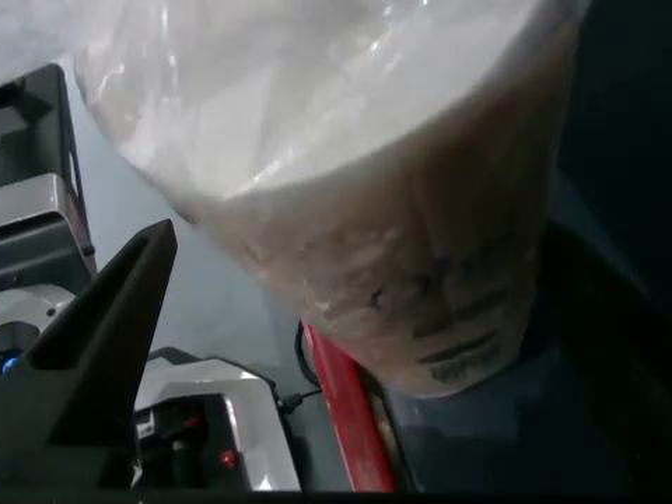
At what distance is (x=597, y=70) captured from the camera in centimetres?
27.7

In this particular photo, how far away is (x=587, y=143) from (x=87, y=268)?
41.7 cm

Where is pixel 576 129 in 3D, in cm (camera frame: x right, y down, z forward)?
(13.6, -6.9, 26.4)

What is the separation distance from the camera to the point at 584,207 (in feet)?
0.799

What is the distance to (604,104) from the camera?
26.8 cm

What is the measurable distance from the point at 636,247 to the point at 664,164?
0.051 metres

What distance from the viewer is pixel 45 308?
36.6 cm

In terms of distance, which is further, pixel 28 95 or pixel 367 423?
pixel 28 95

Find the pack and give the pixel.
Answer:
(399, 210)

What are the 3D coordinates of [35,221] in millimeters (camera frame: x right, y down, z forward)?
(-275, -28, 404)

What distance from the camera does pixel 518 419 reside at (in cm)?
20.4

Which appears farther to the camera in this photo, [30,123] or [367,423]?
[30,123]

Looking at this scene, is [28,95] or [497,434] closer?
[497,434]

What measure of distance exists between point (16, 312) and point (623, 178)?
0.437m

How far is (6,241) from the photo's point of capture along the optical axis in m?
0.396

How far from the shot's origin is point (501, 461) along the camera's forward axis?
0.652ft

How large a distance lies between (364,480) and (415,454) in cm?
2.5

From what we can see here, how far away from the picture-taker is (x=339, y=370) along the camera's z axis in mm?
221
